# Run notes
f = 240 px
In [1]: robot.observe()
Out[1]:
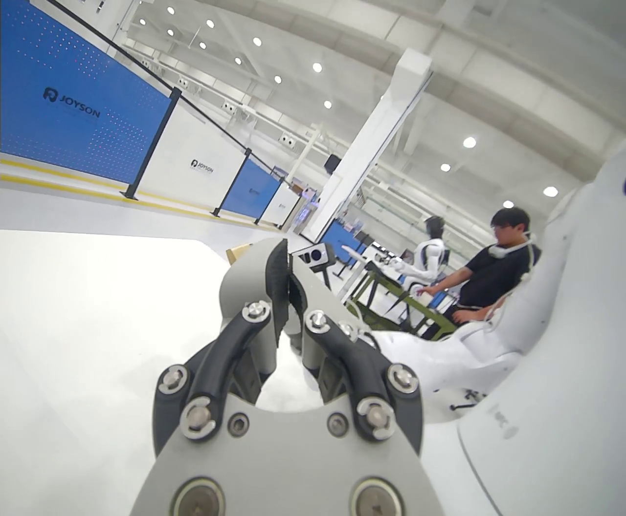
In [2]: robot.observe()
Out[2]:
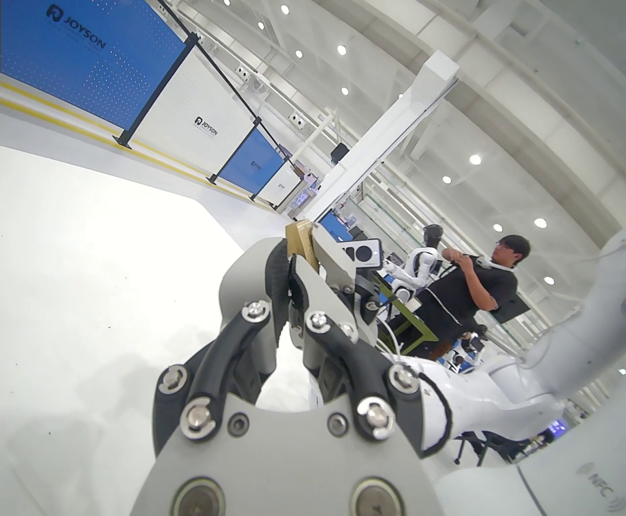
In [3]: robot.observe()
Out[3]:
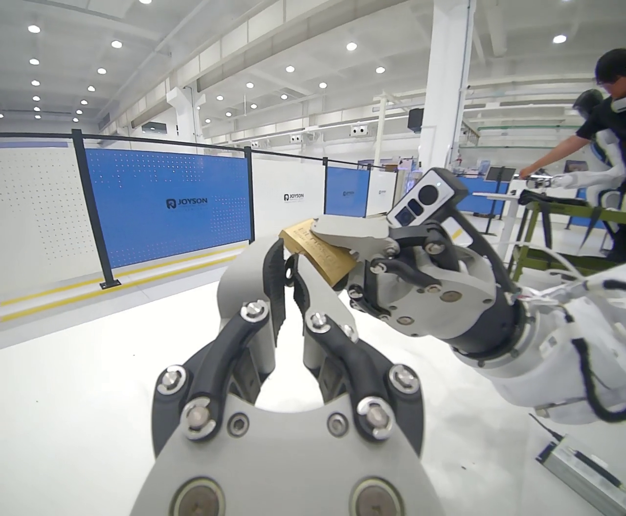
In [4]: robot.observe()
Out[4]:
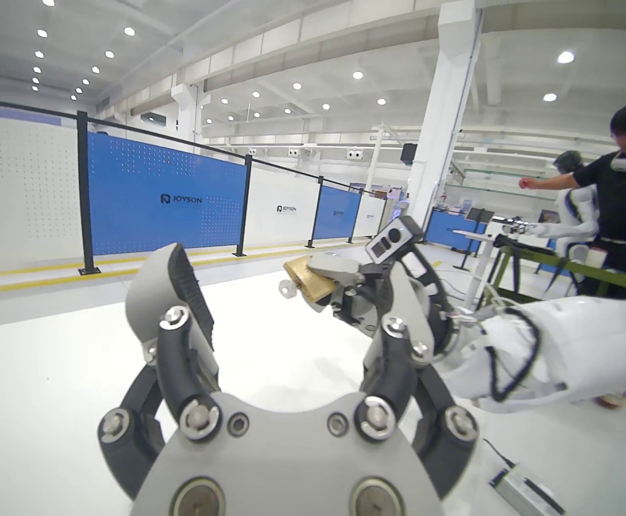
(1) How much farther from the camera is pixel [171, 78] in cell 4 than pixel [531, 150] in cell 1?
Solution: 273.8 centimetres.
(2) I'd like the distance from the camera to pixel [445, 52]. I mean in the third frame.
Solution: Roughly 333.8 centimetres.
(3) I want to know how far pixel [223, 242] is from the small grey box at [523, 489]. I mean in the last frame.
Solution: Roughly 274.8 centimetres.
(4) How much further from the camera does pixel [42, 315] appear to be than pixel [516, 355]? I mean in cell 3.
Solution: Roughly 122.1 centimetres.
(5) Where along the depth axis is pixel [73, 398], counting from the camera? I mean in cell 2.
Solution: Roughly 17.7 centimetres.
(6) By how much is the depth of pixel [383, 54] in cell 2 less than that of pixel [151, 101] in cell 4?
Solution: 257.5 centimetres.
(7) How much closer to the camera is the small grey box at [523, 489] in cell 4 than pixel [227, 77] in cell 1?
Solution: 538.0 centimetres.
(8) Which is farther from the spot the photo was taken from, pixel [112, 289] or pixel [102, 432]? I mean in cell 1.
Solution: Pixel [112, 289].
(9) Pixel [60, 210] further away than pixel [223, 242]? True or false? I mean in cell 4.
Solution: False.
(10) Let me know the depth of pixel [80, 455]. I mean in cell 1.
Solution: Roughly 19.8 centimetres.
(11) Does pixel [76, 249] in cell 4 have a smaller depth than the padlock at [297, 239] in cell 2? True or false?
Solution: False.
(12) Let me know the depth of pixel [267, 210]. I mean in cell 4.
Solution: Roughly 304.3 centimetres.
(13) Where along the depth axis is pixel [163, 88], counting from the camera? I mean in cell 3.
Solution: Roughly 620.8 centimetres.
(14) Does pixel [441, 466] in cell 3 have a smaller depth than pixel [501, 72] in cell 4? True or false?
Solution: True.
